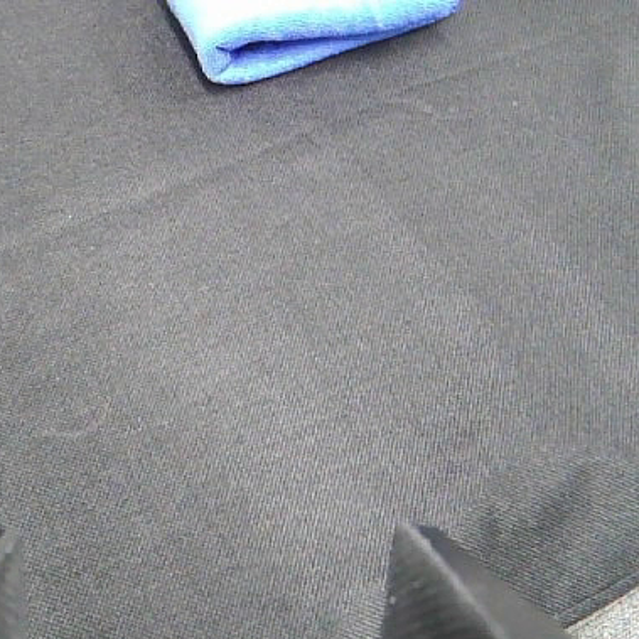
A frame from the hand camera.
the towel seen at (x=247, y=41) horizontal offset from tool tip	29 millimetres to the right
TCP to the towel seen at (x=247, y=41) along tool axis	391 millimetres
